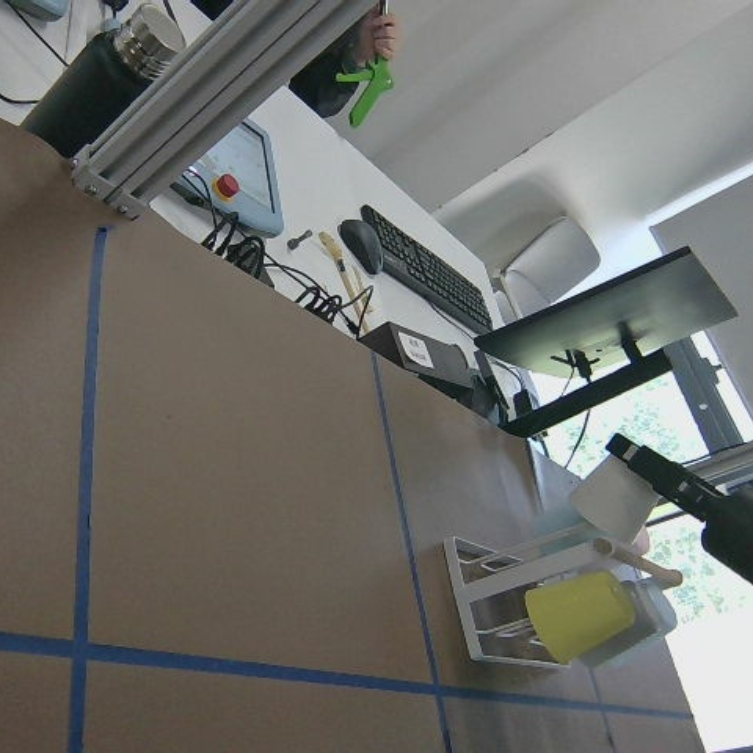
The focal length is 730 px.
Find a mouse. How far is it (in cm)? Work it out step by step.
Location: (360, 234)
Edge pixels: (347, 220), (382, 266)
Size in pixels = sqrt((382 - 347)**2 + (266 - 220)**2) = 58 px
True size ~ 10.1 cm
Depth = focal length * true size / size in pixels = 730 * 10.1 / 58 = 127.1 cm
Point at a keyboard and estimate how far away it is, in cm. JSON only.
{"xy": [408, 259], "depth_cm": 139.5}
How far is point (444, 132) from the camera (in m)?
2.534
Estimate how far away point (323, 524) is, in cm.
67.2
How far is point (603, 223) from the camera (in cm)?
264.2
